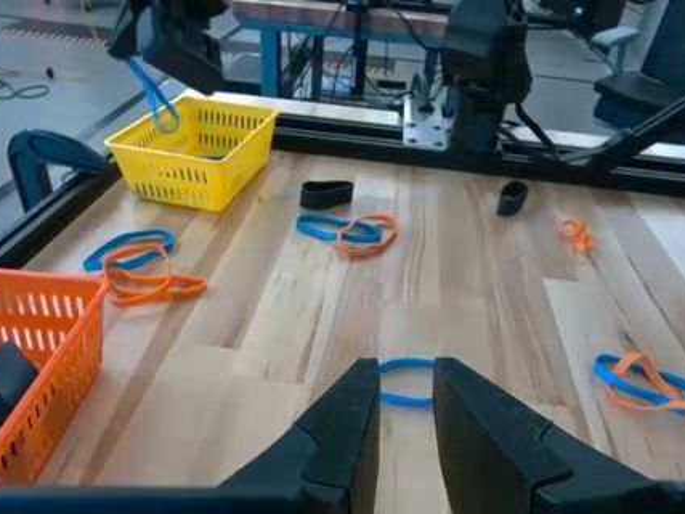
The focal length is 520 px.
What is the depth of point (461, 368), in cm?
9.9
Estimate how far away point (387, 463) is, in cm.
28.1
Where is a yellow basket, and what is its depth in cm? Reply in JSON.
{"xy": [223, 129], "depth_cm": 57.3}
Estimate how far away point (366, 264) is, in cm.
43.4
